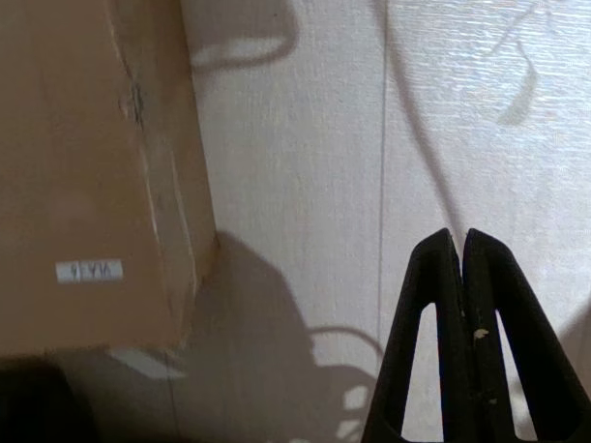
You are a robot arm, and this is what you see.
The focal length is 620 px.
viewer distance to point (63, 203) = 406 mm
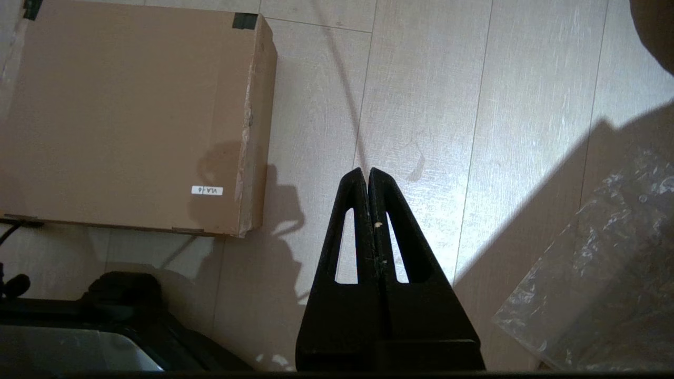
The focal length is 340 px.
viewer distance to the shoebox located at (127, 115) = 454 mm
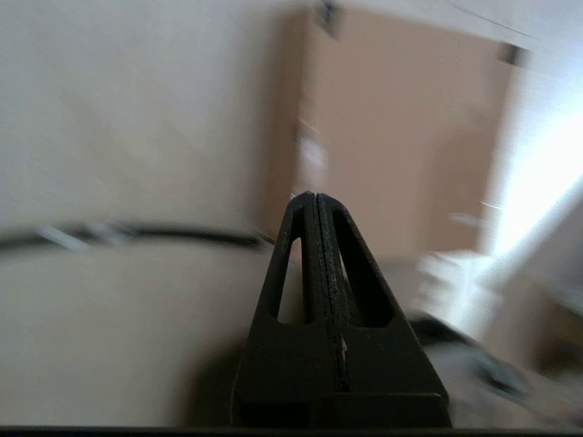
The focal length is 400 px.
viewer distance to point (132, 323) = 591 mm
